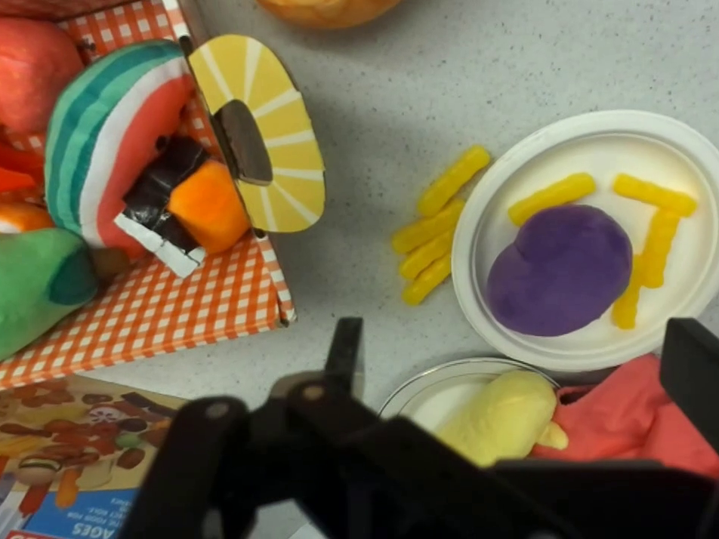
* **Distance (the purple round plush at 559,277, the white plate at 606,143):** 9.4cm.
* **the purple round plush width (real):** 8.5cm.
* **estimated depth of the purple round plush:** 29.0cm.
